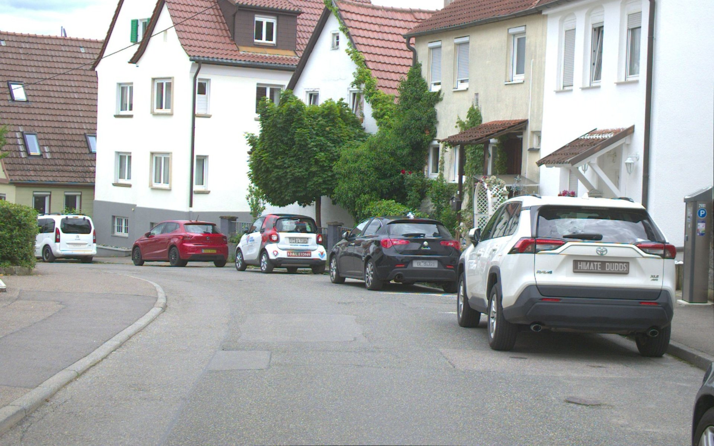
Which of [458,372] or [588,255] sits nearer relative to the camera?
[458,372]

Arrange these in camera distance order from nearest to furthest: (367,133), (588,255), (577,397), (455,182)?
(577,397) → (588,255) → (455,182) → (367,133)

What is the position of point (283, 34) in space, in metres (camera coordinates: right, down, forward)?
(-2.80, -7.23, 50.25)

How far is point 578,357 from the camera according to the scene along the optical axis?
1323 cm

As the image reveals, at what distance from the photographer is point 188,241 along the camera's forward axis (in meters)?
38.2

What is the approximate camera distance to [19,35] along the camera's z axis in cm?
6006

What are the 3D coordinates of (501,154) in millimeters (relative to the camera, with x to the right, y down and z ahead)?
(3639, -1593, 31636)

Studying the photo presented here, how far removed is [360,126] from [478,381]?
1108 inches

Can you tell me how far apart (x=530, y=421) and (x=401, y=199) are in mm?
24906

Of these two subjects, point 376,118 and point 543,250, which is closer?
point 543,250

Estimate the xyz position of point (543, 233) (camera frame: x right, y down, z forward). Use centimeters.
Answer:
(191, 15, 1290)

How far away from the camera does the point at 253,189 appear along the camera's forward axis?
49.1 meters

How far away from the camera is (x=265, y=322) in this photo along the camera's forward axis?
630 inches

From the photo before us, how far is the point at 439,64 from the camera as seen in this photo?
115 feet

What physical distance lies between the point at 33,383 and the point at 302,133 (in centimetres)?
2840

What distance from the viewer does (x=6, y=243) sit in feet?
72.8

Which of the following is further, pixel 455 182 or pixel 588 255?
pixel 455 182

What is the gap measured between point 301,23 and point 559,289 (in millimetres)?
39001

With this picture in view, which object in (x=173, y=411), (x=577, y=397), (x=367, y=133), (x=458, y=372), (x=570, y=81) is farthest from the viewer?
(x=367, y=133)

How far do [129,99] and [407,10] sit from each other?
1583 cm

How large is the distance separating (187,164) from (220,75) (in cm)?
356

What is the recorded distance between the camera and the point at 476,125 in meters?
32.5

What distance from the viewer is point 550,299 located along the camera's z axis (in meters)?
12.5
